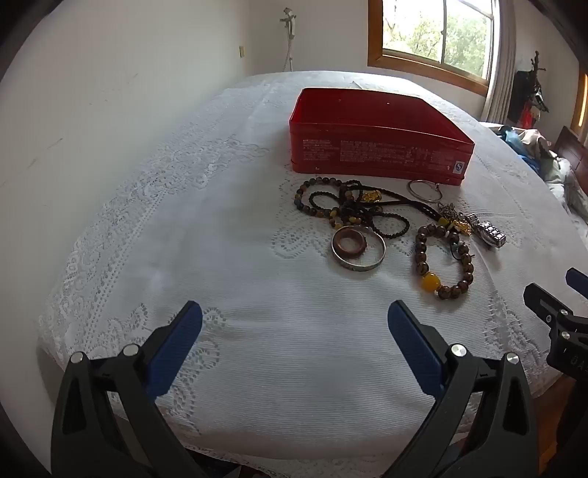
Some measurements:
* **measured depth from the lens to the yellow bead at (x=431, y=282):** 6 in
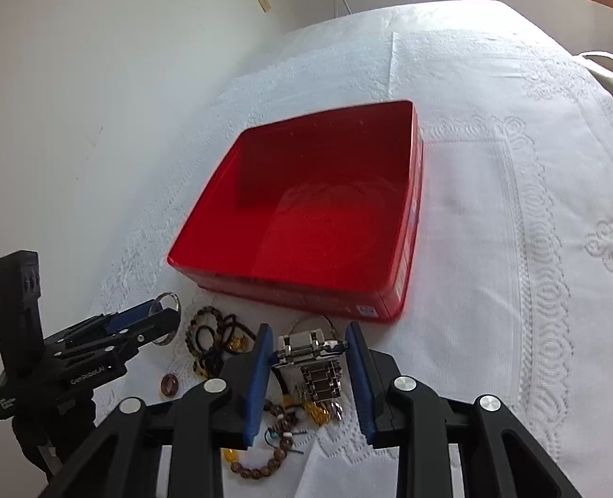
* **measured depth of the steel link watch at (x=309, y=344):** 4 in
